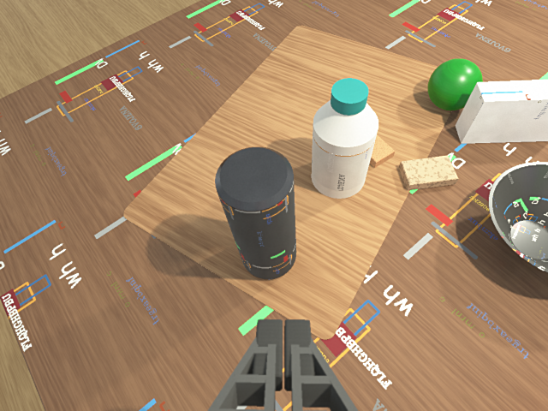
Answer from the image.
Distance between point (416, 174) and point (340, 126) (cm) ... 12.2
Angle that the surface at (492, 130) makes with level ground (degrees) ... 90
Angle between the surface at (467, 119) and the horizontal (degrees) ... 90
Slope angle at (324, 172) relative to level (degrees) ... 90
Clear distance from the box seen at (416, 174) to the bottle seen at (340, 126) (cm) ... 3.8
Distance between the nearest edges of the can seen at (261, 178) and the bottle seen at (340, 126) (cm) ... 6.2
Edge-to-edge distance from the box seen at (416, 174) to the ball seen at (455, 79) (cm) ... 6.4
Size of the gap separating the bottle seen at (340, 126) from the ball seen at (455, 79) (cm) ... 11.5
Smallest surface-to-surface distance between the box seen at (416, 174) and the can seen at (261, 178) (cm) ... 13.3
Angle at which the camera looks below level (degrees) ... 58
